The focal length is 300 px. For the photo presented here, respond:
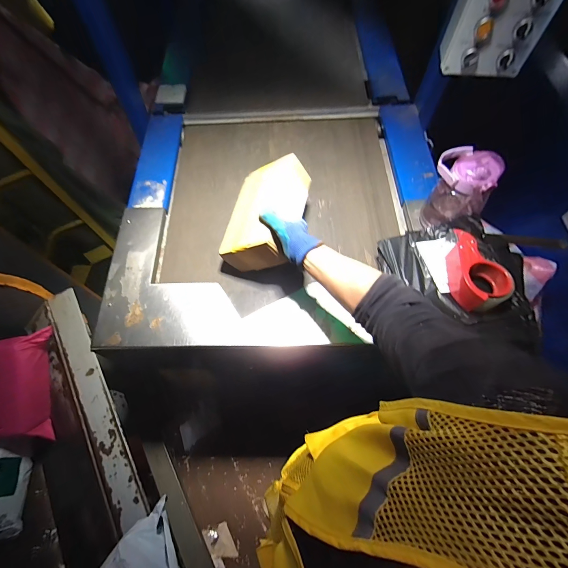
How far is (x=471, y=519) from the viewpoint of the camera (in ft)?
0.590

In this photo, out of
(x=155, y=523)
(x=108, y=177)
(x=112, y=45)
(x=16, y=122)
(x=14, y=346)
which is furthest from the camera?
(x=108, y=177)

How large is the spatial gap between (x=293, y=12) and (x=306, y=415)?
1.737 meters

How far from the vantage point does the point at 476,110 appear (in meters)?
0.844

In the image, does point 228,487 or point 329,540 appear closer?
point 329,540

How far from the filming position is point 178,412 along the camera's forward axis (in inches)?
49.66

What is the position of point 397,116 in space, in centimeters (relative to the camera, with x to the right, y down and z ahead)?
(33.8, -50.4, 97.6)

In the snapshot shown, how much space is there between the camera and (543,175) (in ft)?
3.251

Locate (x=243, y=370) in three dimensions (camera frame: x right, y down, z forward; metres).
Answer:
(-0.210, 0.432, 1.417)

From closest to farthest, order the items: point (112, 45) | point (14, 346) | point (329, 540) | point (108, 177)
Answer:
point (329, 540) → point (14, 346) → point (112, 45) → point (108, 177)

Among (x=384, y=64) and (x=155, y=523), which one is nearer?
(x=155, y=523)

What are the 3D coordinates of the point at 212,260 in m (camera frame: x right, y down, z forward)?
(-0.186, -0.056, 0.746)

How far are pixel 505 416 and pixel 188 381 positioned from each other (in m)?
1.296

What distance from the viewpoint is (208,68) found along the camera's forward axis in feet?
3.827

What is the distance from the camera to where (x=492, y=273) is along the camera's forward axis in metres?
0.621

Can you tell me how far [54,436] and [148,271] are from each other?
39.6 centimetres

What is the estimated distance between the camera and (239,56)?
120.6cm

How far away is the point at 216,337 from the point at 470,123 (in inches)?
34.90

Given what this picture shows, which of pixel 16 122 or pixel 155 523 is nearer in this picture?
pixel 155 523

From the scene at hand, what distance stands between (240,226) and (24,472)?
0.689m

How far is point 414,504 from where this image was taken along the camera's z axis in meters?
0.209

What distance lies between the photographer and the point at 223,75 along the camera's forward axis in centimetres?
117.0

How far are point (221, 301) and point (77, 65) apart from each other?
59.45 inches
